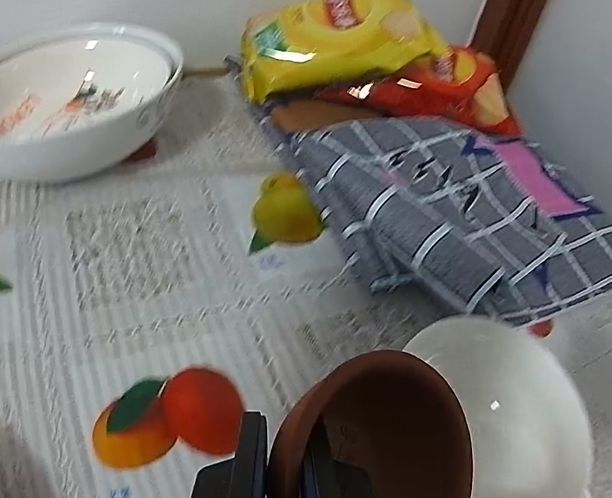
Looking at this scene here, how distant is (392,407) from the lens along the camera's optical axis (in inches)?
5.24

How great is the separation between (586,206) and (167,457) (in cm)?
39.9

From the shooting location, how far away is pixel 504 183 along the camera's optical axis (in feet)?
1.20

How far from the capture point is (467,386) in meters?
0.24

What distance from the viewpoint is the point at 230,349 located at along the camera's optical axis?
257 millimetres

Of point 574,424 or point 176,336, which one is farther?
point 176,336

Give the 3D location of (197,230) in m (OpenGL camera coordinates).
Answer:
(-0.074, 0.014, -0.311)

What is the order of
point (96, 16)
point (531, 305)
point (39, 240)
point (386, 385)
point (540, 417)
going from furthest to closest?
point (96, 16)
point (531, 305)
point (39, 240)
point (540, 417)
point (386, 385)

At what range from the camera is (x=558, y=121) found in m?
0.54

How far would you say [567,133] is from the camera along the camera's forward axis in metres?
0.53

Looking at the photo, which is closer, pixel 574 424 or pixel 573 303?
pixel 574 424

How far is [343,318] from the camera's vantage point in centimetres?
28.7

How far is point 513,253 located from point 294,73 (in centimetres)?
23.5

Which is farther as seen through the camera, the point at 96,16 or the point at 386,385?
the point at 96,16

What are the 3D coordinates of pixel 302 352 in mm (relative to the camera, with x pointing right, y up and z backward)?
(-2, -60, -266)

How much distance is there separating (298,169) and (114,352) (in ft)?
0.64

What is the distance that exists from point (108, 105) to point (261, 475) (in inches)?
14.71

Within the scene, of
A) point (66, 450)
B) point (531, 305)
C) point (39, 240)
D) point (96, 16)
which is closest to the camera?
point (66, 450)

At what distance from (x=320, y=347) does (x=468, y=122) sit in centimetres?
28.1

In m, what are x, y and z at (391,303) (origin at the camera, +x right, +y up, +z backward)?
(0.057, -0.035, -0.300)

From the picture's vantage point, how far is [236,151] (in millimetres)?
377

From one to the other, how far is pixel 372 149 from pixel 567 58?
0.38 meters

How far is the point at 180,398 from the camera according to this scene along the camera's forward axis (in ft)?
0.76
